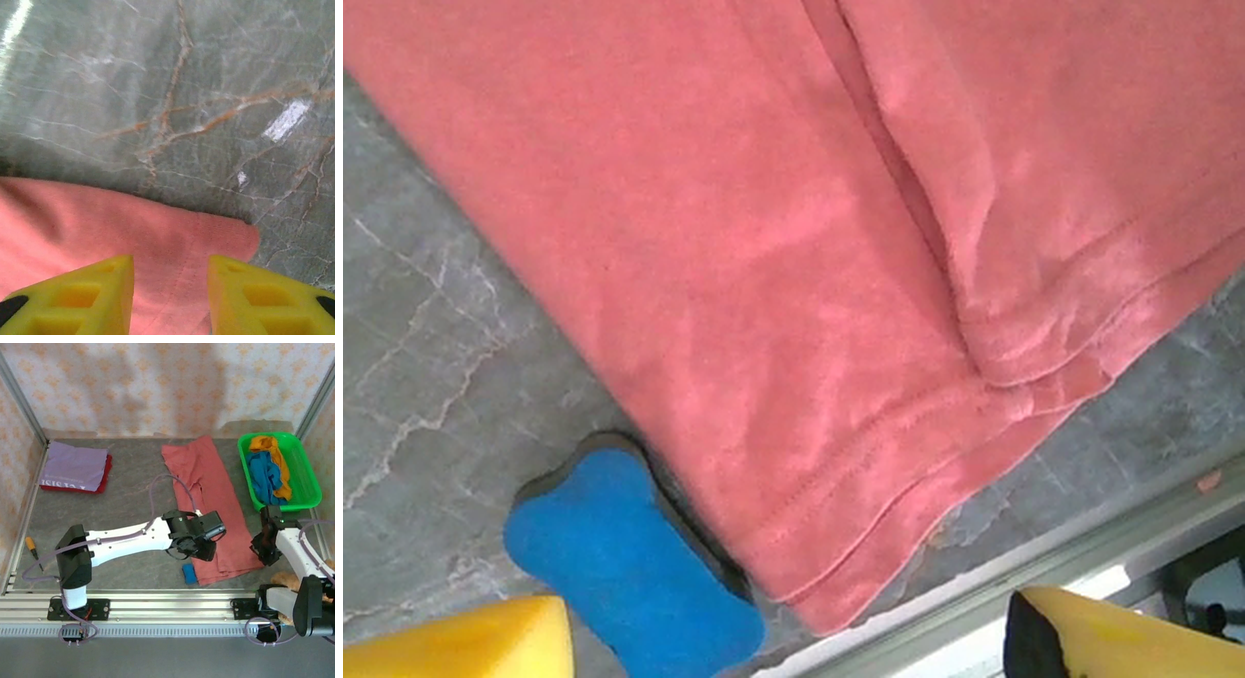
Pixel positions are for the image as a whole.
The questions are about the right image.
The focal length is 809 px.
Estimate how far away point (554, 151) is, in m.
0.195
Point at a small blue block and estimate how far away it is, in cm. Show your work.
Pixel: (633, 570)
Edge pixels: (554, 471), (715, 676)
Size in pixels = sqrt((715 - 554)^2 + (676 - 471)^2) = 261 px
True size ≈ 6.8 cm
Depth = focal length * true size / size in pixels = 809 * 6.8 / 261 = 21.1 cm
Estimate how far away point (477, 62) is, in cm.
18.7
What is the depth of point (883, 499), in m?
0.228
